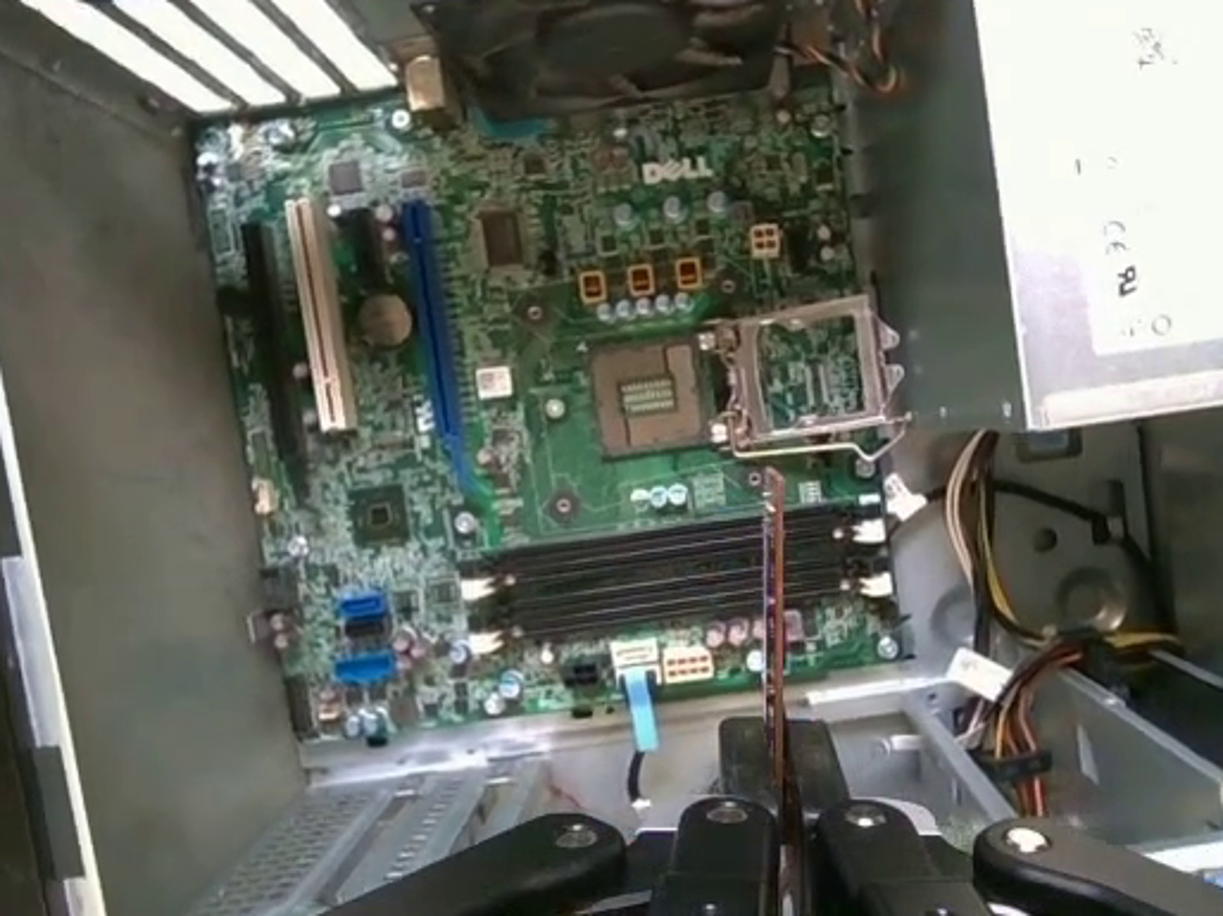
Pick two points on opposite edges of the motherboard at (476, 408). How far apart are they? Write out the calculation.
Physical size ≈ 24.5 cm
Opposite edges: (246, 436), (881, 359)
Apparent size = √((881 - 246)² + (436 - 359)²) = 640 px
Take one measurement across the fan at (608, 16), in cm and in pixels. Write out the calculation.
Physical size ≈ 9.6 cm
Opposite edges: (422, 16), (784, 16)
Apparent size = 784 - 422 = 362 px
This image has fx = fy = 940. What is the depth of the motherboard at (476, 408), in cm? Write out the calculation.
Distance = focal length × physical size / apparent size = 940 × 24.5 / 640 = 36.0 cm
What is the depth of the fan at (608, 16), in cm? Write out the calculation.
Distance = focal length × physical size / apparent size = 940 × 9.6 / 362 = 24.9 cm
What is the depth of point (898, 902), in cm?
9.3
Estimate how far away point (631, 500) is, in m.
0.368
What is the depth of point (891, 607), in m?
0.372
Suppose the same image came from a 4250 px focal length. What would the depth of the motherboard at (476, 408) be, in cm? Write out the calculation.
Distance = focal length × physical size / apparent size = 4250 × 24.5 / 640 = 162.7 cm
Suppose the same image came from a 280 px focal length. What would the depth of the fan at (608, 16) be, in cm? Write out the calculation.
Distance = focal length × physical size / apparent size = 280 × 9.6 / 362 = 7.4 cm
